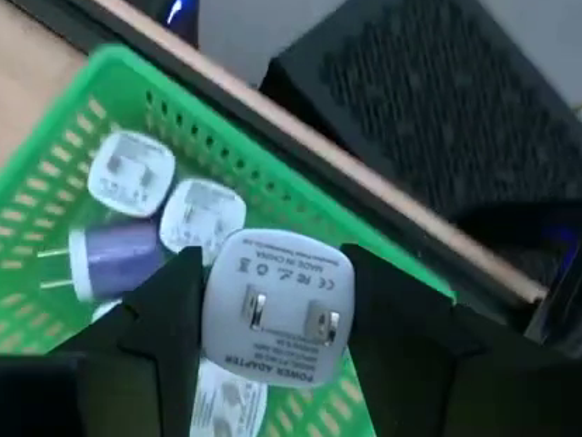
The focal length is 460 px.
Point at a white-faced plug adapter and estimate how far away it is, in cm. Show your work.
Pixel: (277, 311)
Endpoints: (259, 381), (297, 233)
Apparent size = √((297 − 259)² + (381 − 233)²) = 153 px
True size ≈ 2.8 cm
Distance = focal length × true size ÷ apparent size = 460 × 2.8 ÷ 153 = 8.4 cm
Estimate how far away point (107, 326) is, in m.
0.066
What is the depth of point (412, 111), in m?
0.530
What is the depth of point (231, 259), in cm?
8.3
